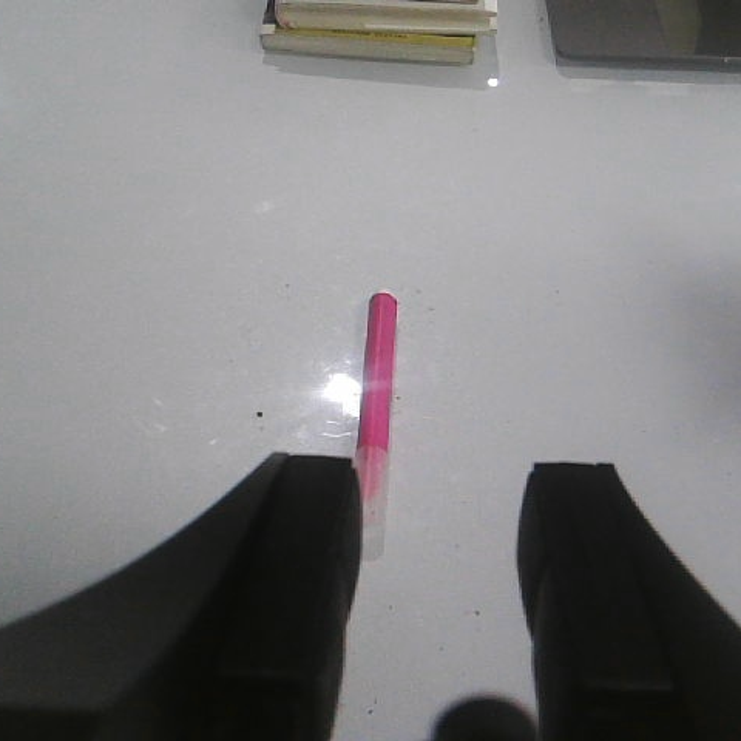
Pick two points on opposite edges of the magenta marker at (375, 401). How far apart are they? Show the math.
Physical size ≈ 14.0 cm
Edges: (366, 557), (382, 292)
Apparent size = √((382 - 366)² + (557 - 292)²) = 265 px
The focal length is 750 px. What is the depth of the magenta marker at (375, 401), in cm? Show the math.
Depth = focal length · physical size / apparent size = 750 · 14.0 / 265 = 39.6 cm
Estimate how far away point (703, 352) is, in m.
0.421
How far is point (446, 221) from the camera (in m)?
0.463
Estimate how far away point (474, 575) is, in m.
0.340
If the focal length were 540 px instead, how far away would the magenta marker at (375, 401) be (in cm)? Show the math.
Depth = focal length · physical size / apparent size = 540 · 14.0 / 265 = 28.5 cm
